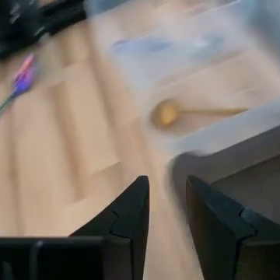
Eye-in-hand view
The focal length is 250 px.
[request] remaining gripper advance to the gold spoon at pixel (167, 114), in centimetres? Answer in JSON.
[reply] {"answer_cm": 21.7}
